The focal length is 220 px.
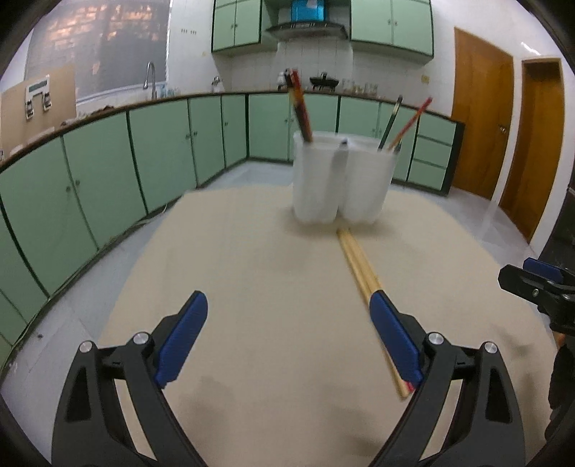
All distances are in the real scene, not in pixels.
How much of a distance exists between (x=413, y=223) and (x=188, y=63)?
8.075ft

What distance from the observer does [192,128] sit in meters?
1.364

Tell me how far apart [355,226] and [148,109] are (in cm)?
135.7

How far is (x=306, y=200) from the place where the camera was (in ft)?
1.010

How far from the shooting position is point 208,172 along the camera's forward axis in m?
1.691

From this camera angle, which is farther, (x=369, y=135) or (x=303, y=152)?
(x=369, y=135)

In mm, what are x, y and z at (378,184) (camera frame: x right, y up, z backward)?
(130, 73, -294)

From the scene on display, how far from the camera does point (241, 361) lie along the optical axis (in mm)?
158

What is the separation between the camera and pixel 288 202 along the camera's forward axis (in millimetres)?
383

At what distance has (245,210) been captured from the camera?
359mm

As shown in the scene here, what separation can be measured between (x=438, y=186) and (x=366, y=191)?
1978 millimetres

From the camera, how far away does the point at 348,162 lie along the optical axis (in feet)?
0.889

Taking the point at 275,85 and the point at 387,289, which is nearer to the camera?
the point at 387,289

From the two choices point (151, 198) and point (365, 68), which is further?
point (365, 68)

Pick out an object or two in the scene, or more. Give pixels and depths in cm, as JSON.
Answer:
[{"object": "white two-compartment utensil holder", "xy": [340, 178], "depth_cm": 28.6}, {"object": "beige table", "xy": [252, 287], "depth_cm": 22.7}, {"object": "red stick", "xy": [411, 123], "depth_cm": 23.0}]

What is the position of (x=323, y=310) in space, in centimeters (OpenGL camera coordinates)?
(3.3, -7.3, -20.4)

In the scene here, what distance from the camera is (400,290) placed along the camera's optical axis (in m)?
0.223

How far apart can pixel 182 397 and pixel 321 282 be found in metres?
0.180
